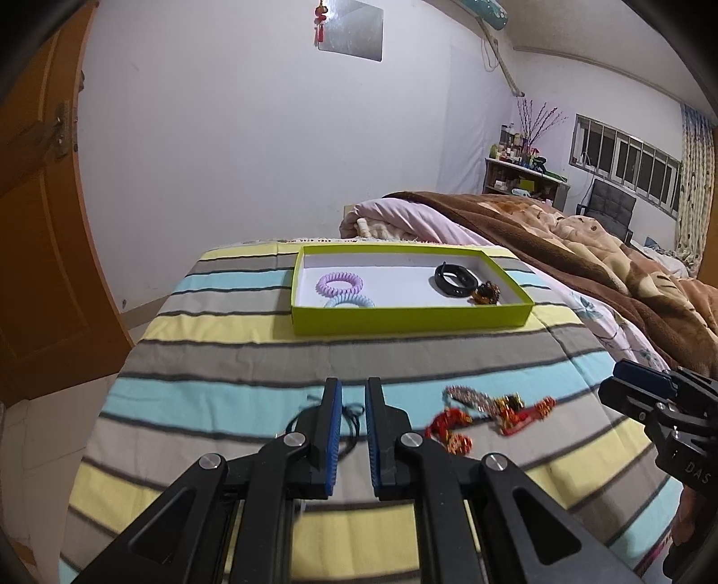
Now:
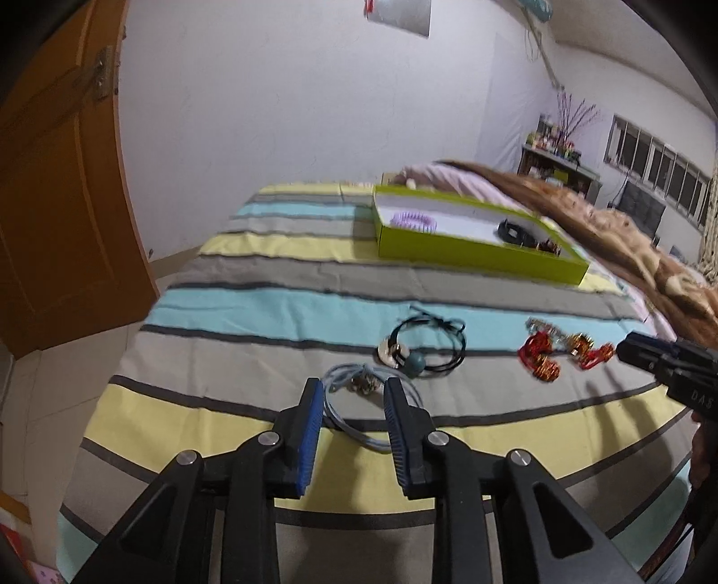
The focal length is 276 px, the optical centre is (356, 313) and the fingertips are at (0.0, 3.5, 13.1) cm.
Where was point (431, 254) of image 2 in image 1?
[347, 327]
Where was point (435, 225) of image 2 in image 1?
[361, 285]
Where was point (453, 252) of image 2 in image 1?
[369, 321]
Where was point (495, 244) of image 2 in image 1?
[417, 305]
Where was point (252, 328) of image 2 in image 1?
[178, 419]
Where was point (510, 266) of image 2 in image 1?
[436, 323]
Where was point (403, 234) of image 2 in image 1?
[314, 312]
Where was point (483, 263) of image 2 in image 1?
[405, 326]
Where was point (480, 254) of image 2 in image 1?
[400, 318]
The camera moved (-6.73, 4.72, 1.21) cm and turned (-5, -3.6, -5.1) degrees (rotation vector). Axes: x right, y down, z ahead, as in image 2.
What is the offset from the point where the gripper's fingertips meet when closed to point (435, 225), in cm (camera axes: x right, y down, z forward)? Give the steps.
Same point in image 1: (361, 285)
Lens distortion: too large to triangulate
Depth ≈ 32.4 cm
Right of the camera ≈ 9.9 cm
Down from the camera ≈ -11.1 cm
From the fingertips = (right, down, depth) - fingertips = (9.9, -11.1, 32.4) - (0.0, 3.5, 13.1) = (9.9, -14.6, 19.3) cm
Between the fingers? no
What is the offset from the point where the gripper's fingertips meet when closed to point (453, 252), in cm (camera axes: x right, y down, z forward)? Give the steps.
Same point in image 1: (369, 321)
Lens distortion: too large to triangulate
Depth ≈ 25.5 cm
Right of the camera ≈ 9.5 cm
Down from the camera ≈ -6.1 cm
From the fingertips = (right, down, depth) - fingertips = (9.5, -6.1, 25.5) - (0.0, 3.5, 13.1) = (9.5, -9.6, 12.4) cm
Between the fingers? no
